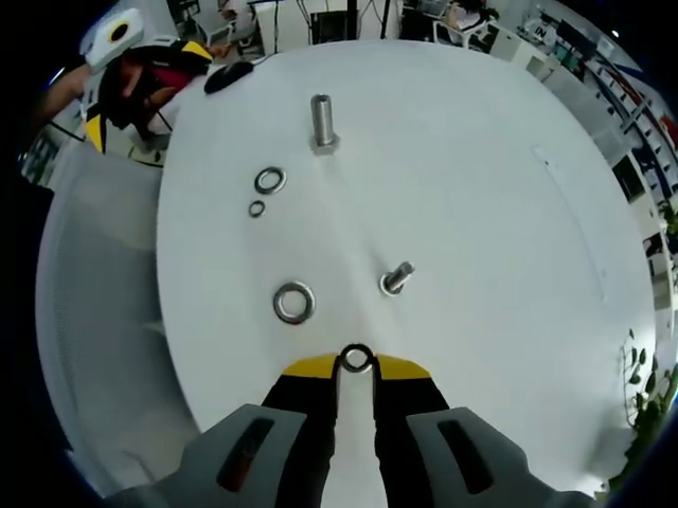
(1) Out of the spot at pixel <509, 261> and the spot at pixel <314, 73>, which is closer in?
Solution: the spot at pixel <509, 261>
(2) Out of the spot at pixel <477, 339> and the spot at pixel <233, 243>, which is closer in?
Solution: the spot at pixel <477, 339>
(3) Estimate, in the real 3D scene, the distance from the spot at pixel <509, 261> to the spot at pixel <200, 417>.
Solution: ~13.7 inches
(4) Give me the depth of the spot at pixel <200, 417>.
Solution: ~5.6 inches
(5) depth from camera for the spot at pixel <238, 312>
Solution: ~6.9 inches
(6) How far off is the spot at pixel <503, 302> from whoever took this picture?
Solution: ~7.0 inches
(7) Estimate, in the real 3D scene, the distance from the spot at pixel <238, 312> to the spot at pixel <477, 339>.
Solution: ~8.4 inches
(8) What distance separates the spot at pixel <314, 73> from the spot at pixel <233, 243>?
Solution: ~12.8 inches
